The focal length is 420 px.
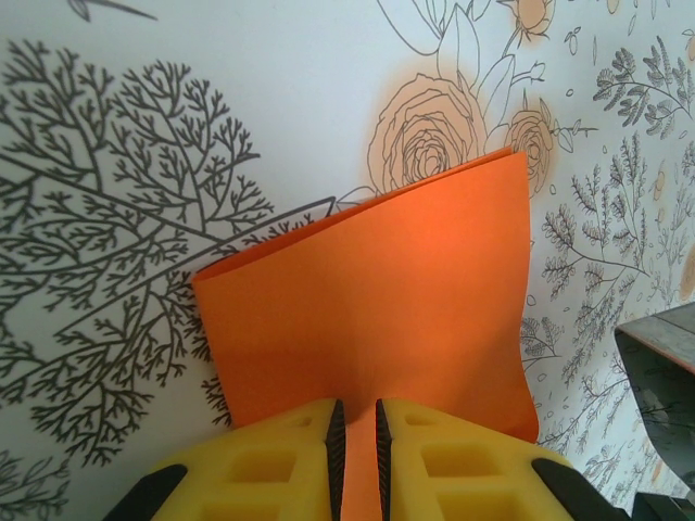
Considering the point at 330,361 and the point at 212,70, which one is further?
the point at 330,361

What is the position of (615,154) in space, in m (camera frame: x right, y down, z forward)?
(0.101, -0.041, 0.161)

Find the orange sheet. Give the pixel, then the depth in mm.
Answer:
(380, 304), 95 mm

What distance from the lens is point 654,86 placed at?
0.561ft

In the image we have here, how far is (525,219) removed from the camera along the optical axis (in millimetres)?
127

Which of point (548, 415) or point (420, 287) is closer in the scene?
point (420, 287)

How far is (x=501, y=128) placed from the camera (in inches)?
4.41

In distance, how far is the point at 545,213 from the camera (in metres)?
0.136

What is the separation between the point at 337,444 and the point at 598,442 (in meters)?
0.202

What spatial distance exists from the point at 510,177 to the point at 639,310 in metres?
0.151

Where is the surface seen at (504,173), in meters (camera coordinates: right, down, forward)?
(0.042, -0.024, 0.115)

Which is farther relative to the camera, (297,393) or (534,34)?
(534,34)

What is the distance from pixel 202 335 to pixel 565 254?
0.129 m

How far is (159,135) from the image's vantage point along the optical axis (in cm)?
6.1

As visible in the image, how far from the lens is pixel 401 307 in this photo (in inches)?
3.90

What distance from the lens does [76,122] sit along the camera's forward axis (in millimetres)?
55

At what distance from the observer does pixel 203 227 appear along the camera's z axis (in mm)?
68

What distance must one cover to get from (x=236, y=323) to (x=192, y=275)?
0.012m
